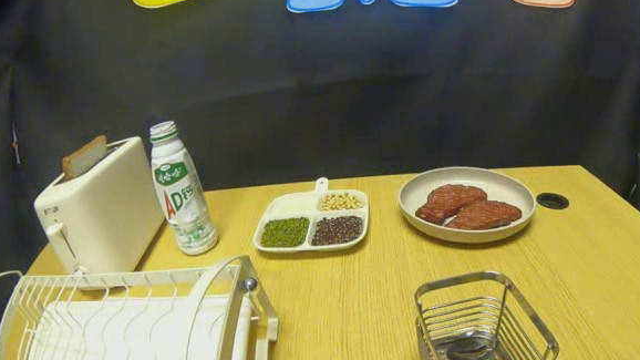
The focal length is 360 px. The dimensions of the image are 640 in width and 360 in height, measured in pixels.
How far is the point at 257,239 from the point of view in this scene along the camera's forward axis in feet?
1.56

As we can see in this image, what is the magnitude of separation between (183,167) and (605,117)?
872mm

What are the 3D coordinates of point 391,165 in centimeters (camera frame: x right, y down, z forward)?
(14.9, -3.5, 75.3)

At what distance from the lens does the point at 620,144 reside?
657mm

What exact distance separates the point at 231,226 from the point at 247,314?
0.22m

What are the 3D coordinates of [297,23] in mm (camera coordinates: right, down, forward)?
(-77, -346, 664)

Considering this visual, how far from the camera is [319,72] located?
0.70m

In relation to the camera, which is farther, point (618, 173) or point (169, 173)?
point (618, 173)

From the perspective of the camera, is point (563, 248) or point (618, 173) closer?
point (563, 248)

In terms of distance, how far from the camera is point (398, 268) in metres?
0.39

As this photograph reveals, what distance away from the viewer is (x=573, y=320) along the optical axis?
25.0 cm

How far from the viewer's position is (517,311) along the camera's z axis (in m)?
0.28

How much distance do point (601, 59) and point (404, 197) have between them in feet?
2.06

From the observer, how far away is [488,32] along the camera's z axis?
64.0cm

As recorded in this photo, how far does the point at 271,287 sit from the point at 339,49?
51.3 cm

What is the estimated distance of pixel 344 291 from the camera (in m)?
0.37

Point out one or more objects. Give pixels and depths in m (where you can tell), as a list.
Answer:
- shiny metal wire basket (487, 322)
- bottle (182, 188): 0.449 m
- toaster (94, 218)
